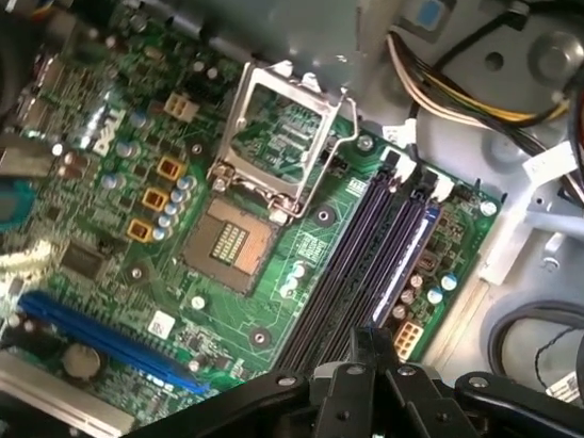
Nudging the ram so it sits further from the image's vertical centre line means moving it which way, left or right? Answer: Right
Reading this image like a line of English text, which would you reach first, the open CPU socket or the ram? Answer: The open CPU socket
